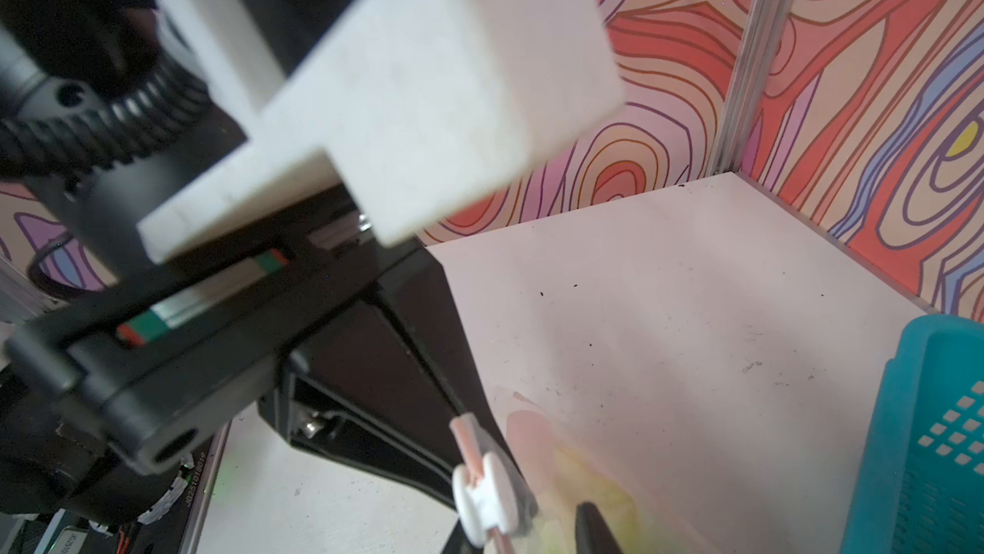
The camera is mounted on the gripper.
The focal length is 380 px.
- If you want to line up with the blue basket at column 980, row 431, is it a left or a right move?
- The blue basket at column 980, row 431? right.
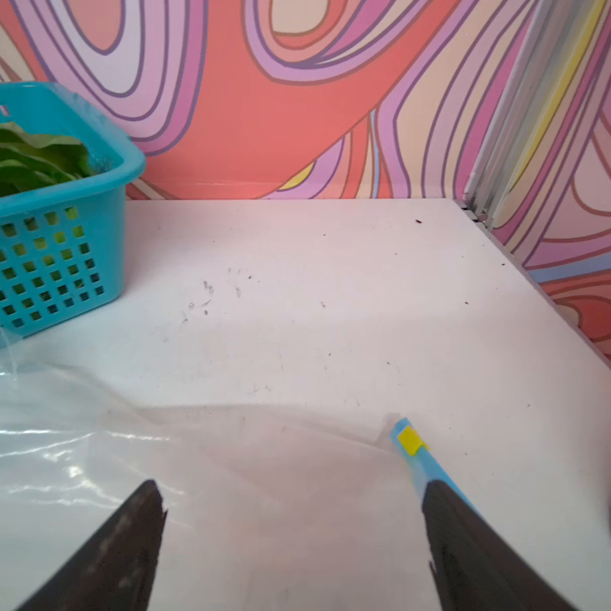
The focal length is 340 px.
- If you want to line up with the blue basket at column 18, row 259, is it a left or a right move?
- The blue basket at column 18, row 259? left.
